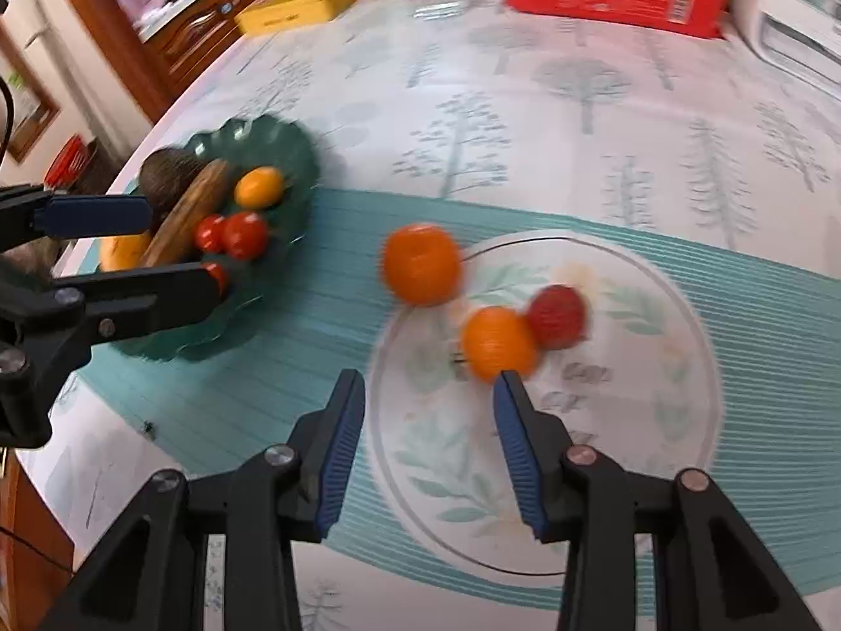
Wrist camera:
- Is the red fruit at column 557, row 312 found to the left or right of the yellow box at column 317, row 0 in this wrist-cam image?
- right
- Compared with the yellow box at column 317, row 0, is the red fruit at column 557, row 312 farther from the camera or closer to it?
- closer
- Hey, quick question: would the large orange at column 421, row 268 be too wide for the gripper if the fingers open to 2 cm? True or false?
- true
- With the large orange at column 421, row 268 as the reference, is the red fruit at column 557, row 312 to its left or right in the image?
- right
